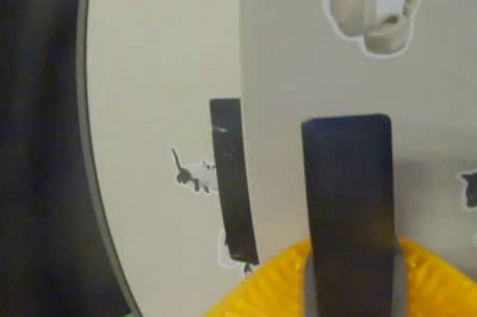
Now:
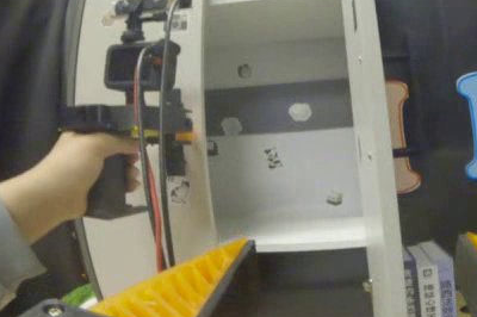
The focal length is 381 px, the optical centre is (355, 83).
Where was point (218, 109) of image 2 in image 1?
hidden
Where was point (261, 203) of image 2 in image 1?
hidden
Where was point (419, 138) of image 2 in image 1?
out of view
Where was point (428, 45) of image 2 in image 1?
out of view
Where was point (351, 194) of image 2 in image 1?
out of view
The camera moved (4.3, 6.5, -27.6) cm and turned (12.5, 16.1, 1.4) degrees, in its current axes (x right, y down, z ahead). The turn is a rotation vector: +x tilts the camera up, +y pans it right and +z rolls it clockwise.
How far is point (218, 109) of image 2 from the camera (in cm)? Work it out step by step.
In image 1: hidden, so can't triangulate
Depth ≈ 86.3 cm
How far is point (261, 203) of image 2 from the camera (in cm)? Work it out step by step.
In image 1: hidden, so can't triangulate
Depth ≈ 82.9 cm
